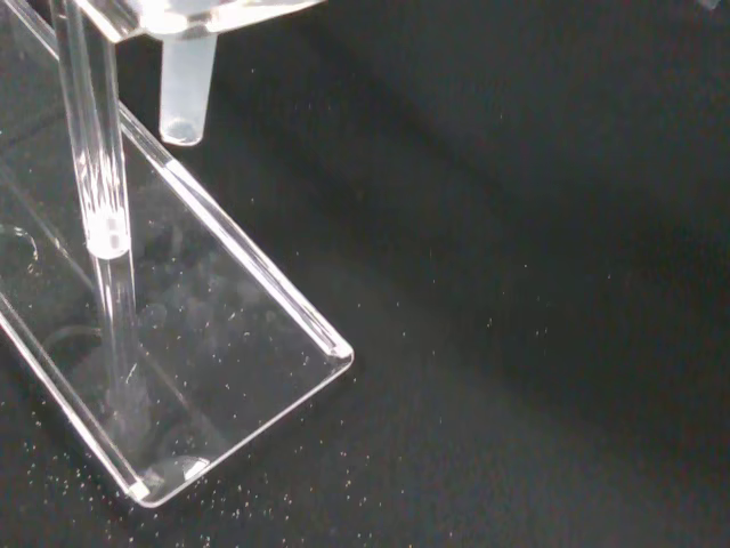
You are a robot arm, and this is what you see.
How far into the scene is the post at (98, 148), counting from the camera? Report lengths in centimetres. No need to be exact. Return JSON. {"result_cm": 23}
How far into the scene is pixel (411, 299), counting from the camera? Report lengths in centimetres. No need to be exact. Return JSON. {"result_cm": 31}
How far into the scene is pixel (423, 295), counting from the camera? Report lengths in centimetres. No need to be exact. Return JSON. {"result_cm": 31}
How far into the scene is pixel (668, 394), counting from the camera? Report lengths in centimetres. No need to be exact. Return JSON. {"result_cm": 31}
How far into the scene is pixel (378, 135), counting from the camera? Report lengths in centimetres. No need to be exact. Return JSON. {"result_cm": 36}
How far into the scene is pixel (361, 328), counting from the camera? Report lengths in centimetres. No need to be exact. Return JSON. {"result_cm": 29}
